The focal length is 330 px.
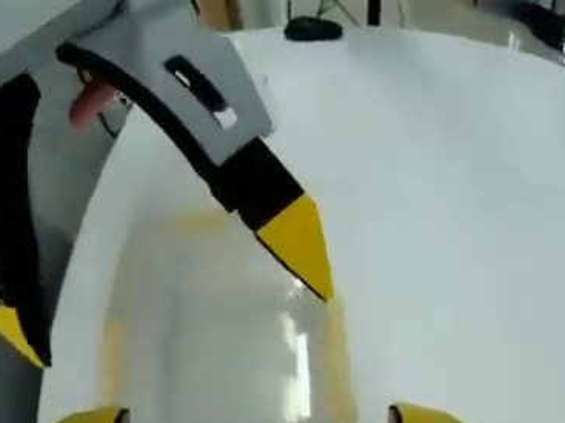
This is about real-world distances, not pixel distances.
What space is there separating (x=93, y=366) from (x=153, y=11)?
243 mm

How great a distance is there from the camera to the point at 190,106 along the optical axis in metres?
0.08

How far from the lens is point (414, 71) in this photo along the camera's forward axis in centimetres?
43.0

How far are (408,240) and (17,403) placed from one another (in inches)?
14.64

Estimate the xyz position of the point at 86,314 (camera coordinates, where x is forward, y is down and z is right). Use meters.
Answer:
(0.227, 0.083, -0.163)

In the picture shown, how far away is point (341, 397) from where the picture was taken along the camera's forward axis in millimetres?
182

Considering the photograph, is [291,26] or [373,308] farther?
[291,26]

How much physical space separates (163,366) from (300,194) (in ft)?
0.58

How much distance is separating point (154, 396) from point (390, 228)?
0.22m

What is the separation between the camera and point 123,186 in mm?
315

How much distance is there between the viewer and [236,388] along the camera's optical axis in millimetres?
190

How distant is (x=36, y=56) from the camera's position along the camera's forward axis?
0.201 ft

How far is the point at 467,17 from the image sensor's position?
262.2 cm

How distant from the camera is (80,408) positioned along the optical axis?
7.01 inches

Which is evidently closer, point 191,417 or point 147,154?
point 191,417

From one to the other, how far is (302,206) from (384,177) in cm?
21.6

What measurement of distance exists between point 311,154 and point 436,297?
177mm

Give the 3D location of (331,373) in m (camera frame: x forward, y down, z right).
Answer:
(0.193, 0.104, 0.034)

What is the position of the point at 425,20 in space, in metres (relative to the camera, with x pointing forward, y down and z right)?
(2.607, -1.931, 1.431)

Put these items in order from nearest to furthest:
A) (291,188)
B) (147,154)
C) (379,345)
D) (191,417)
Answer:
(291,188)
(191,417)
(379,345)
(147,154)

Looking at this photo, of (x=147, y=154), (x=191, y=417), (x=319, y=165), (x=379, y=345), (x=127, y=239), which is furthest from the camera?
(x=147, y=154)

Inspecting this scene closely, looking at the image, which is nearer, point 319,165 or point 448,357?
point 448,357

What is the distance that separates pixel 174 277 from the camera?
0.802 ft
